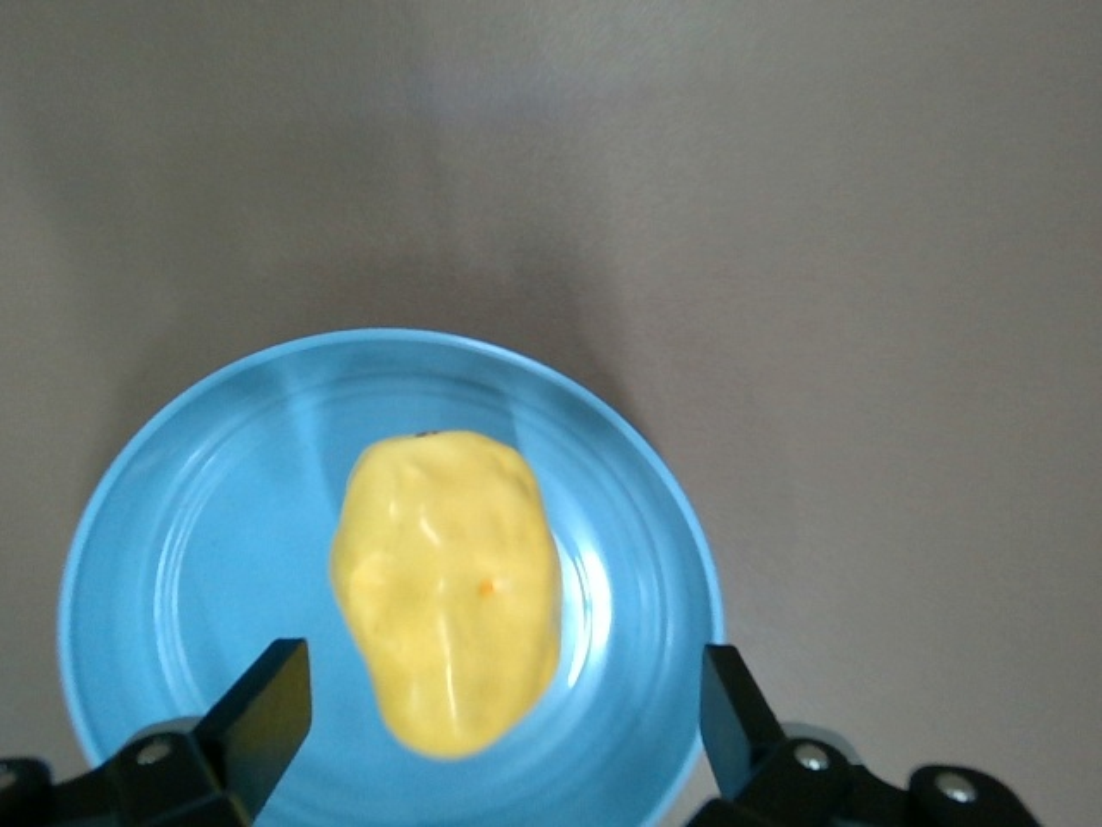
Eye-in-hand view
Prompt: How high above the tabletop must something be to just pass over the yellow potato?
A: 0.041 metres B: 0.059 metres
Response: B

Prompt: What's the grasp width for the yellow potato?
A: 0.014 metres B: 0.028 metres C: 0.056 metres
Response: C

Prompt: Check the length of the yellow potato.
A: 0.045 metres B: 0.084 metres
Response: B

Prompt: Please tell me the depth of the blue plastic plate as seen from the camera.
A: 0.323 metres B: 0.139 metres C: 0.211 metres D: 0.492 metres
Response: C

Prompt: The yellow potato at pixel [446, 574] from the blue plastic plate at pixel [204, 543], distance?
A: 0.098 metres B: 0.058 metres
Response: A

